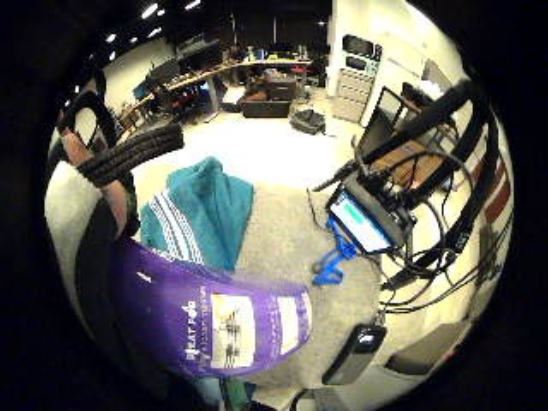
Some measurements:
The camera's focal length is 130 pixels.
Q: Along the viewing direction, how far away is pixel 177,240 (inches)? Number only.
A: 7.6
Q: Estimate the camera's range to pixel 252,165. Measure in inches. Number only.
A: 43.0
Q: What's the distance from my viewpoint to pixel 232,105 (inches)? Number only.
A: 61.0
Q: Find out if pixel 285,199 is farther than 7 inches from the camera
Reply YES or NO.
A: YES
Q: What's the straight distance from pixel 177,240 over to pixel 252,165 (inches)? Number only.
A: 38.2
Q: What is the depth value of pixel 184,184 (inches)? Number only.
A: 7.1
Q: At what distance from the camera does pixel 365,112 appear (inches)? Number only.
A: 51.6
